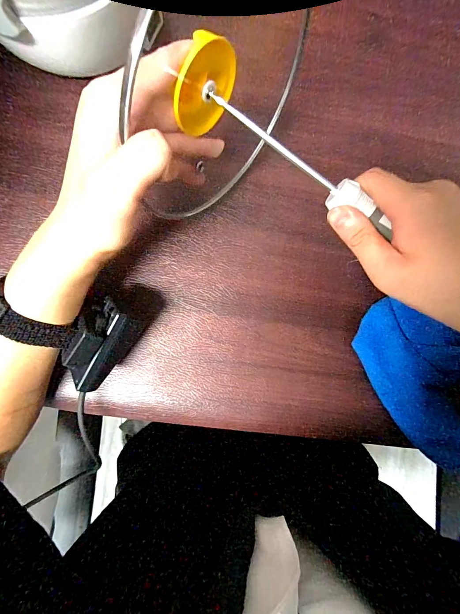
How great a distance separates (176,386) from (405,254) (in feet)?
0.685

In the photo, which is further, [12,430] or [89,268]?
[12,430]

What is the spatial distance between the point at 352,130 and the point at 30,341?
1.117ft

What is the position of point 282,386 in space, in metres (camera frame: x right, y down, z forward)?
(0.050, 0.075, 0.294)

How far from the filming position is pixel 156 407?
0.282 meters

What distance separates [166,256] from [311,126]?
0.192 metres

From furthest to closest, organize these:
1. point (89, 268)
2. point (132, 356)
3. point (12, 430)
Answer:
point (132, 356) → point (12, 430) → point (89, 268)

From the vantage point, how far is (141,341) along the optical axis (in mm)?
284

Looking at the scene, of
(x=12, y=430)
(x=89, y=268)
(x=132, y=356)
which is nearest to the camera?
(x=89, y=268)

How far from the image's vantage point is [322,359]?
0.299 metres

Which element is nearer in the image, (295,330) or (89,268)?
(89,268)

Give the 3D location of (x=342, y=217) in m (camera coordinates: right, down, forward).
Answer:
(0.072, -0.057, 0.200)

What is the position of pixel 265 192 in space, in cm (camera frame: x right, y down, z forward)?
(3.4, -11.0, 30.2)

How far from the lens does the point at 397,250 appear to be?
185mm

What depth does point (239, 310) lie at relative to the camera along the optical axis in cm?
29.5

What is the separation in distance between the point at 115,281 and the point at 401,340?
10.09 inches

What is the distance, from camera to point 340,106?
315 mm

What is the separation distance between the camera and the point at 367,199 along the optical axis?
201mm

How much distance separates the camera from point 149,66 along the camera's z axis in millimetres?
160

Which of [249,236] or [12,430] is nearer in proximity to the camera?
[12,430]

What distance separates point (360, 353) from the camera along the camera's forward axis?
29.1 centimetres

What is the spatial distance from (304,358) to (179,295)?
0.132 m

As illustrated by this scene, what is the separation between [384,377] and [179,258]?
218 mm
